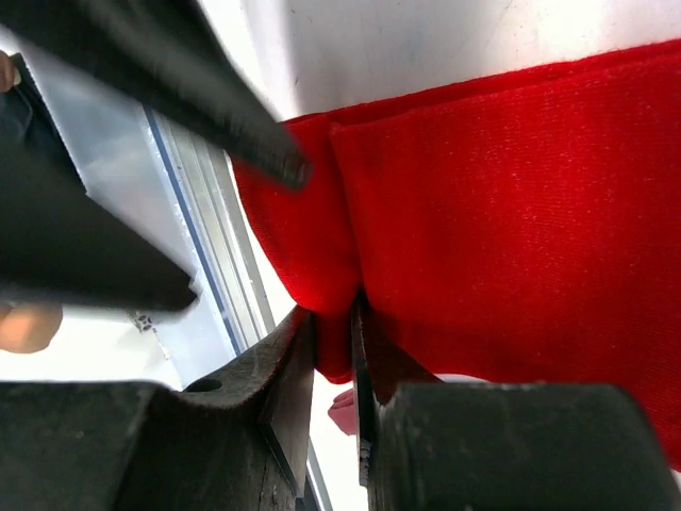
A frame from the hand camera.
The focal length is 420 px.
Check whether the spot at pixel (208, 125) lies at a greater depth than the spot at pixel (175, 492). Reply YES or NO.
YES
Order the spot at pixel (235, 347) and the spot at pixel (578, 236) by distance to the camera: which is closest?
The spot at pixel (578, 236) is the nearer one.
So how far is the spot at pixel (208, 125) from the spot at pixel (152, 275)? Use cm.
The distance is about 4.5cm.
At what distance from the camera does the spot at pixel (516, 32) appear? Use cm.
8.0cm from the camera.
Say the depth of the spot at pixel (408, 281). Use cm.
It's 12.0cm away.
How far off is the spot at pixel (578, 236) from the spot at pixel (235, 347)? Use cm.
29.9cm
